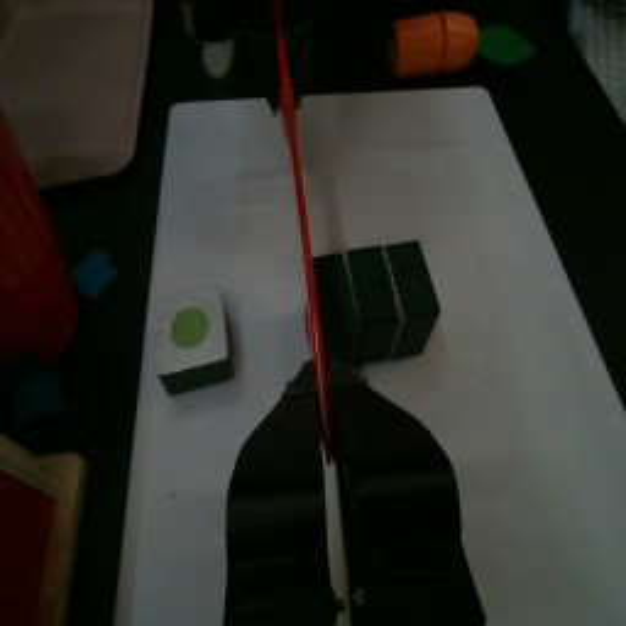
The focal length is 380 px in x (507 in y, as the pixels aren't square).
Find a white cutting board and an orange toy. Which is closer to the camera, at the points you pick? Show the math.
White cutting board: at (502, 394), depth: about 20.1 cm
Orange toy: at (441, 37), depth: about 29.1 cm
Depths: 20.1 < 29.1
Closer: white cutting board
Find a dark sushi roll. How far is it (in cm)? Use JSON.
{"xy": [375, 301], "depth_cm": 17.4}
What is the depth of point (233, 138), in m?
0.280
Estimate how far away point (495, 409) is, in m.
0.197
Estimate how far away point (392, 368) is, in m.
0.206
